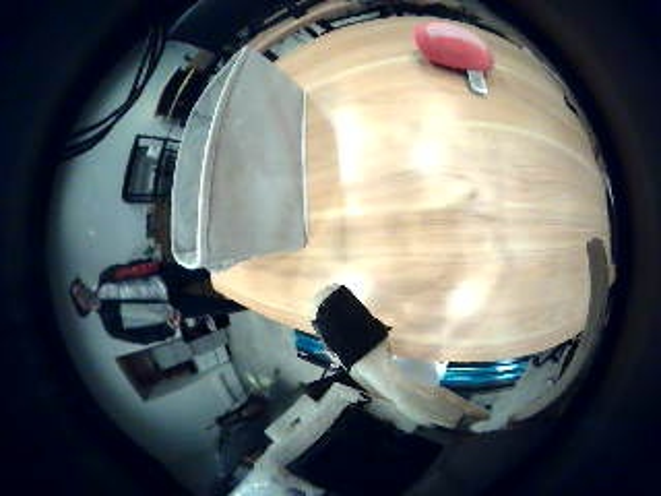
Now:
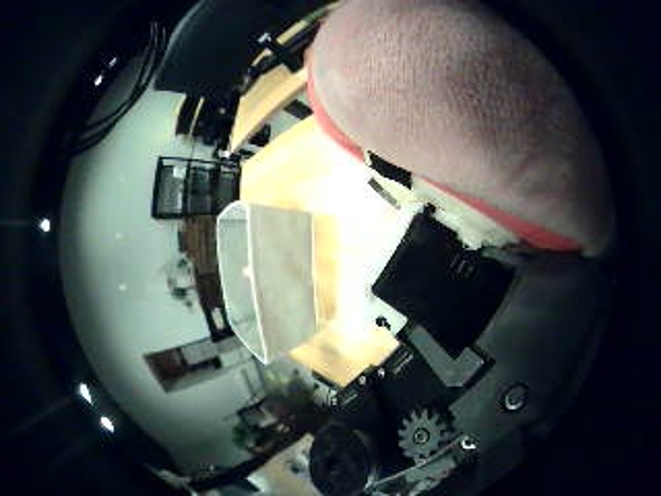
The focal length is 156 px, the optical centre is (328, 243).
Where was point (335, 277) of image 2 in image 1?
[337, 134]
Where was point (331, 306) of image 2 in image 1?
[331, 177]
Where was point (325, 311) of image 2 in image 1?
[320, 190]
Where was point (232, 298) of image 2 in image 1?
[182, 211]
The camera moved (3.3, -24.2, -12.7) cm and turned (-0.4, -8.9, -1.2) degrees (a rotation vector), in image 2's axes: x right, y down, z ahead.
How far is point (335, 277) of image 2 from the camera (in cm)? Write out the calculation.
Match in image 1: (337, 134)
Lens distortion: too large to triangulate
Depth by eye ≈ 32.9 cm
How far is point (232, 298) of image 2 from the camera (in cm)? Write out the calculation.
Match in image 1: (182, 211)
Lens distortion: too large to triangulate
Depth by eye ≈ 41.4 cm
